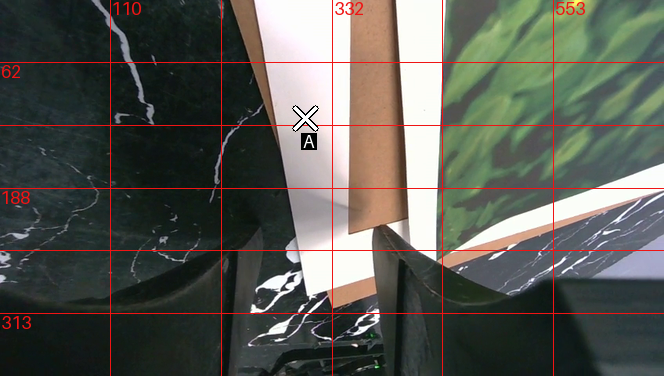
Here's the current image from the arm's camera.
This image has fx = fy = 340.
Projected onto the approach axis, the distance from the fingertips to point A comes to 0.9cm.
